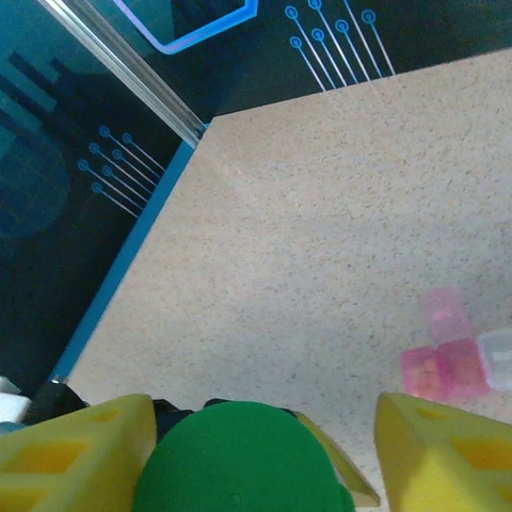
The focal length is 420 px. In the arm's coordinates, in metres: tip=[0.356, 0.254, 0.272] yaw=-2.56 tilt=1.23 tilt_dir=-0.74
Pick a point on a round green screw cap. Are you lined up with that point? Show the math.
Round green screw cap: at (237, 464)
Spot straight below the gripper: (264, 415)
Error right in the image ≈ 0.003 m
Error up in the image ≈ -0.012 m
Image right, in the arm's axes = (cos(yaw), sin(yaw)) = (cos(-2.56), sin(-2.56)) = (-0.836, -0.549)
Image up, in the arm's axes = (-sin(yaw), cos(yaw)) = (0.549, -0.836)
Move = error right * image right + error up * image up = 0.003 * (-0.836, -0.549) + (-0.012) * (0.549, -0.836) = (-0.009, 0.008) m
Goal = tip + move = (0.356, 0.254) + (-0.009, 0.008) = (0.347, 0.262) m
Length of the move = sqrt((-0.009)^2 + 0.008^2) = 0.012 m
Lined up (within 0.02 m)? 0.012 < 0.02, so yes
